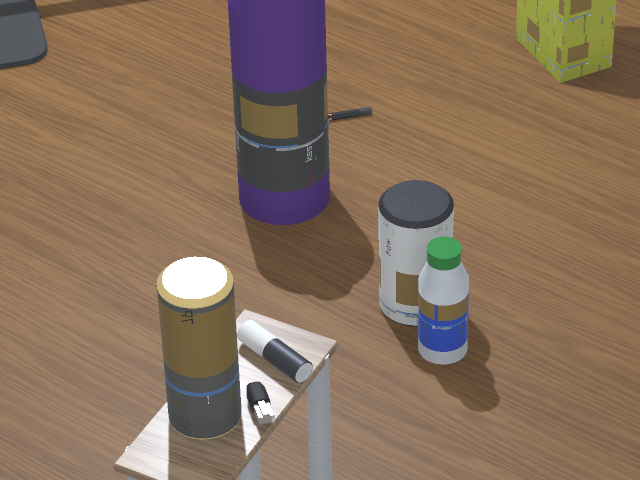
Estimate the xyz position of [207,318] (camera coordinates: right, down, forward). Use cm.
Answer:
(-7.7, 5.4, 156.2)

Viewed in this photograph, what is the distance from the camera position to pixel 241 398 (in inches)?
65.81

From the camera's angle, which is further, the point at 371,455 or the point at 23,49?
the point at 23,49

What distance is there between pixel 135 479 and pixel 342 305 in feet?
1.562

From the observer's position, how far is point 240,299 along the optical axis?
2.085 m

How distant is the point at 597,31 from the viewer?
231.3 centimetres

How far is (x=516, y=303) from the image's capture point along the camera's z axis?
2.072m

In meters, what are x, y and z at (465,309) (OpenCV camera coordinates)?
(0.127, 0.060, 1.984)

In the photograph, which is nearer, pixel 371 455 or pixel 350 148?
pixel 371 455

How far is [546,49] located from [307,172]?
1.126ft

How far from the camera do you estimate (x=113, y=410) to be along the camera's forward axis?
1976 mm

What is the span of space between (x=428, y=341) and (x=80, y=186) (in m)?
0.419

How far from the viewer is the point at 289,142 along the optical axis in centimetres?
210.5

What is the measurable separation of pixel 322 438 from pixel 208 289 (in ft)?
0.786

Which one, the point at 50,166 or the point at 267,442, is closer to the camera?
the point at 267,442

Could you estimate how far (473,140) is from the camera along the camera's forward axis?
226.2cm

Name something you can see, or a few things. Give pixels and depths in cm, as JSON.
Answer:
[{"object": "battery", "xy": [274, 351], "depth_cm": 168.6}]

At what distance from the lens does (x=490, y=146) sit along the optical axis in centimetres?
225.4
